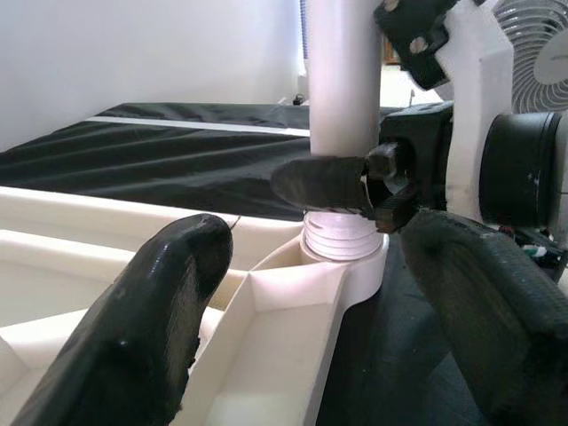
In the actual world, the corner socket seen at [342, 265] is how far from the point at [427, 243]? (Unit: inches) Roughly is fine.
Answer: The actual distance between the corner socket seen at [342, 265] and the point at [427, 243] is close to 6 inches.
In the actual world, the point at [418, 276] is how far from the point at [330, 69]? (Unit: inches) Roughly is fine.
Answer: The actual distance between the point at [418, 276] and the point at [330, 69] is close to 5 inches.
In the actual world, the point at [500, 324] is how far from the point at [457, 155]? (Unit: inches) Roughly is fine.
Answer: The actual distance between the point at [500, 324] and the point at [457, 155] is close to 4 inches.
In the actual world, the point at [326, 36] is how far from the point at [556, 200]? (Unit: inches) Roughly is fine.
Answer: The actual distance between the point at [326, 36] and the point at [556, 200] is close to 5 inches.
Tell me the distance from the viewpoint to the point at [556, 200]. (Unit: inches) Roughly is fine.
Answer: Along the camera's viewing axis, the point at [556, 200] is 5 inches out.
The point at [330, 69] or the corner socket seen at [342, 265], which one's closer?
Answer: Between the point at [330, 69] and the corner socket seen at [342, 265], the nearer to the camera turns out to be the point at [330, 69].
